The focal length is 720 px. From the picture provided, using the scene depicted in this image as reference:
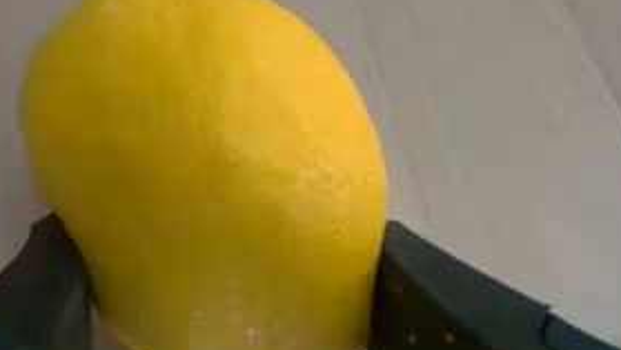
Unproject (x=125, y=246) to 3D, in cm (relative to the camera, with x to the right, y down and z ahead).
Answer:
(-2.3, 0.9, 8.9)

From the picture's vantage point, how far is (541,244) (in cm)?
14.5

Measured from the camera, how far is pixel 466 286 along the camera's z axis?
88mm

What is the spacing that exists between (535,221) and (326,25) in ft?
0.185

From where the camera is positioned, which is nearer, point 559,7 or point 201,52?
point 201,52

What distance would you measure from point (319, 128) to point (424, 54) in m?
0.074

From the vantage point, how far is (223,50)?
90 mm

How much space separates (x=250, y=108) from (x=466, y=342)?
0.113 feet

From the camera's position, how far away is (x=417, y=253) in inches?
3.87

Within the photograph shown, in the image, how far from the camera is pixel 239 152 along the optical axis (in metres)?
0.086

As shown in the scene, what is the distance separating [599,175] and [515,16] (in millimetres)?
39

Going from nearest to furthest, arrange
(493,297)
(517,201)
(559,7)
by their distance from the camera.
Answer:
(493,297) < (517,201) < (559,7)

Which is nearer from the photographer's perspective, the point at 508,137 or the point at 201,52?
the point at 201,52

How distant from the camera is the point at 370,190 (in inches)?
3.78

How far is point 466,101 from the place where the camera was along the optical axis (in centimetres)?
15.7

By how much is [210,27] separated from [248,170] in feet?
0.064

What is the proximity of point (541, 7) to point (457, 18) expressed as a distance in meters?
0.020

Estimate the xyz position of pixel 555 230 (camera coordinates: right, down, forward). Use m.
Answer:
(0.044, 0.010, 0.147)

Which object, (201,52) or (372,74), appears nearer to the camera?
(201,52)

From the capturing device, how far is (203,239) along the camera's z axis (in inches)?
3.43

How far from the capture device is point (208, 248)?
0.286 ft

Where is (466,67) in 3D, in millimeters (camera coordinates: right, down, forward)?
(31, -23, 161)

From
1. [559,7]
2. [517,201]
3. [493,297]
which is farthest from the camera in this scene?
[559,7]
